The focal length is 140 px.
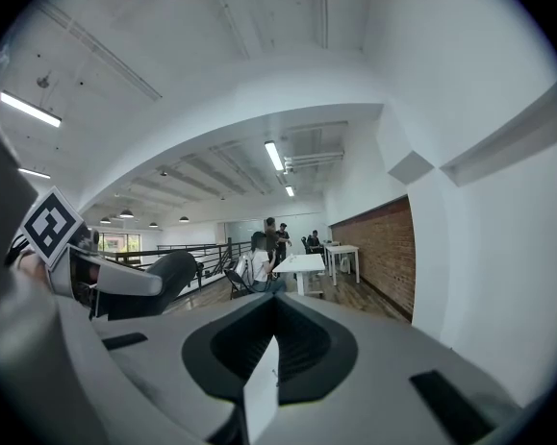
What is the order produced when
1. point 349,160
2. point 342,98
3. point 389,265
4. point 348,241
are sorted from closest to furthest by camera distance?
point 342,98, point 389,265, point 349,160, point 348,241

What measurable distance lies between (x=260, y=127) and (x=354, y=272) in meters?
3.073

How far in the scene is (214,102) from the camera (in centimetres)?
100.0

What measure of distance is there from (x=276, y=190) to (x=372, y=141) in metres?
3.237

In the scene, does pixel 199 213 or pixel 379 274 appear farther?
pixel 199 213

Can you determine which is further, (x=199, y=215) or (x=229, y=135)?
(x=199, y=215)

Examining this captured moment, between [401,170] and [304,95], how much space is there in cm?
92.2

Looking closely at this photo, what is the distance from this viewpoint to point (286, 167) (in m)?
2.799

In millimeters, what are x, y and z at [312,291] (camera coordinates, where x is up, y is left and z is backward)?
(-1174, -567, -2301)

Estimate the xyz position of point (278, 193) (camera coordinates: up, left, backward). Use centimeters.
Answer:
(88.8, 0.0, -440.8)

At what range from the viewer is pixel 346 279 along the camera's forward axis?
2.673 meters

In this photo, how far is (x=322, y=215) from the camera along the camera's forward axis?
428.6 centimetres

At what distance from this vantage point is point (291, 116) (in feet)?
3.168

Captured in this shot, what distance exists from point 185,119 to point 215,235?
364.2cm

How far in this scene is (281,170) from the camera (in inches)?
115.01

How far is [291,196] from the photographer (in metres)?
4.386

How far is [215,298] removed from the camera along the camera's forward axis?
7.678 feet

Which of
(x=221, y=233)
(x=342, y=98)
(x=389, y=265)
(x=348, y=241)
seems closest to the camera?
(x=342, y=98)

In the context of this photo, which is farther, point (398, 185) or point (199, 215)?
point (199, 215)

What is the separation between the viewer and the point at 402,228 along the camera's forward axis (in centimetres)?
127.8

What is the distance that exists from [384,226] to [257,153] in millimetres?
2438

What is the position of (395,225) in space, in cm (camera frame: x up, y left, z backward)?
(-4.0, -134.0, -139.8)

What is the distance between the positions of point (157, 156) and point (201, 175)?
6.696ft
